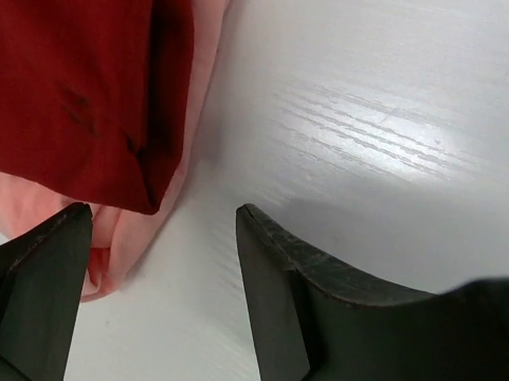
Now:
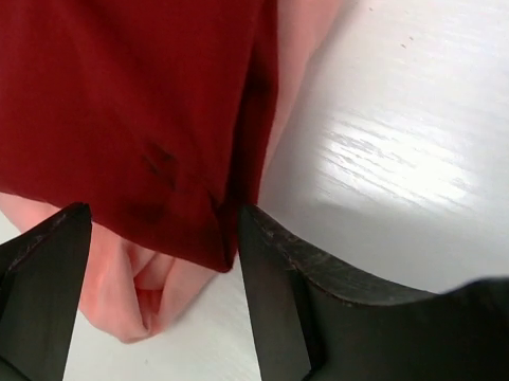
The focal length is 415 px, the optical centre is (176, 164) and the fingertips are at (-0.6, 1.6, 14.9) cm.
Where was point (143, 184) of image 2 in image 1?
[67, 134]
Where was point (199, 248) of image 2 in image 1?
[125, 191]
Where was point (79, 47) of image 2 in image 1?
out of view
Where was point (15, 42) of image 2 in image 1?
out of view
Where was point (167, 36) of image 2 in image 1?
out of view
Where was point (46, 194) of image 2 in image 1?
out of view
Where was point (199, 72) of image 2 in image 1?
[103, 11]
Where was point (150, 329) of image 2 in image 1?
[100, 287]
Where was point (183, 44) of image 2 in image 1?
out of view
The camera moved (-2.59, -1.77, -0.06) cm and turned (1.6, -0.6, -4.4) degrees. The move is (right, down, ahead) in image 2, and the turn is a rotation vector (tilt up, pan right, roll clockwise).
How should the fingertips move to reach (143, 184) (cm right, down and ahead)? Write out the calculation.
In image 1: (67, 134)
Lens distortion: small
Corrected for the turn = (67, 134) rotated by (-1.6, 0.6, 4.4) degrees = (74, 138)
Disparity in x = 74 − 143 = -69 px
Pixels from centre = 74 − 176 = -102 px
Depth = (focal length × move right − pixels from centre × move ahead) ÷ disparity = (415 × (-2.59) − (-102) × (-0.06)) ÷ (-69) = (-1074.85 − 6.12) ÷ (-69) = -1080.97 ÷ (-69) = 15.7 cm
Right of the camera = (x − centre x) × depth ÷ focal length = (143 − 176) × 15.7 ÷ 415 = -1.2 cm
Down from the camera = (y − centre y) × depth ÷ focal length = (184 − 164) × 15.7 ÷ 415 = 0.8 cm
From the fingertips = (right, down, depth) − fingertips = (-1.2, 0.8, 15.7) − (-0.6, 1.6, 14.9) = (-0.6, -0.8, 0.8) cm
Would closing now pinch that exact spot? maybe
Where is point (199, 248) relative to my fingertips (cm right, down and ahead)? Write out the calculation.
In image 1: (125, 191)
Lens distortion: small
Corrected for the turn = (125, 191) rotated by (-1.6, 0.6, 4.4) degrees = (127, 199)
Disparity in x = 127 − 199 = -72 px
Pixels from centre = 127 − 176 = -49 px
Depth = (focal length × move right − pixels from centre × move ahead) ÷ disparity = (415 × (-2.59) − (-49) × (-0.06)) ÷ (-72) = (-1074.85 − 2.94) ÷ (-72) = -1077.79 ÷ (-72) = 15.0 cm
Right of the camera = (x − centre x) × depth ÷ focal length = (199 − 176) × 15.0 ÷ 415 = 0.8 cm
Down from the camera = (y − centre y) × depth ÷ focal length = (248 − 164) × 15.0 ÷ 415 = 3.0 cm
From the fingertips = (right, down, depth) − fingertips = (0.8, 3.0, 15.0) − (-0.6, 1.6, 14.9) = (1.4, 1.4, 0.1) cm
Would closing now pinch that exact spot? yes
